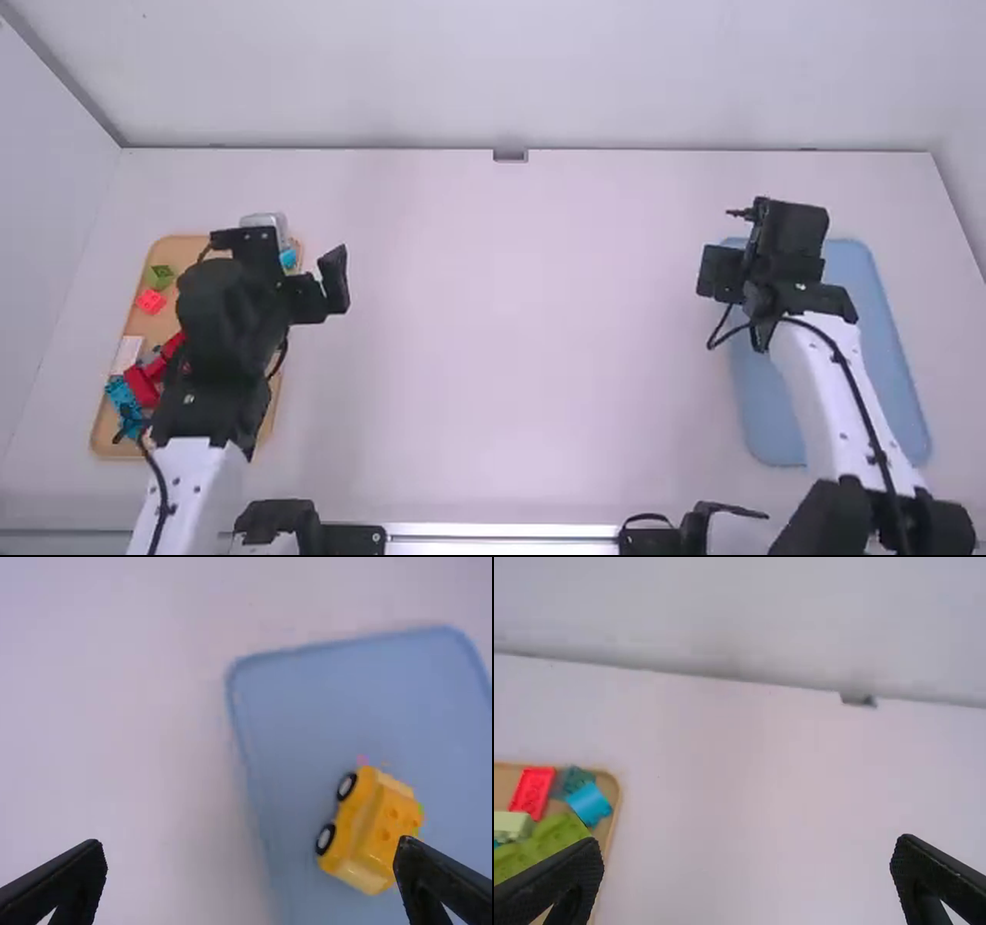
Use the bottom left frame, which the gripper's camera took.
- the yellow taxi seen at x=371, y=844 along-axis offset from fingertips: 0.08 metres
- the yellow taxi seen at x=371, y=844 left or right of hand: right
